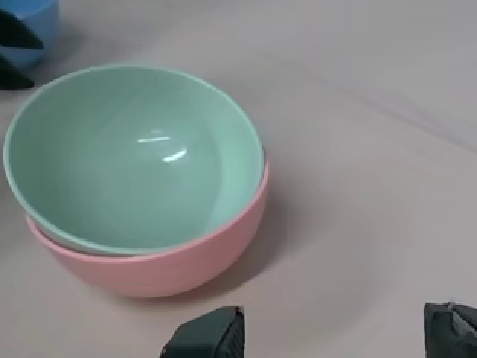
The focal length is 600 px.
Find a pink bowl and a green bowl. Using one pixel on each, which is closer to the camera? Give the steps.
Pink bowl: pixel (183, 268), depth ~ 28.8 cm
Green bowl: pixel (131, 160), depth ~ 35.0 cm
Compare the depths: 28.8 < 35.0
Closer to the camera: pink bowl
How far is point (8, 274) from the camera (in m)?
0.36
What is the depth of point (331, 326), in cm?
30.8
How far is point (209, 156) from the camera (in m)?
0.35
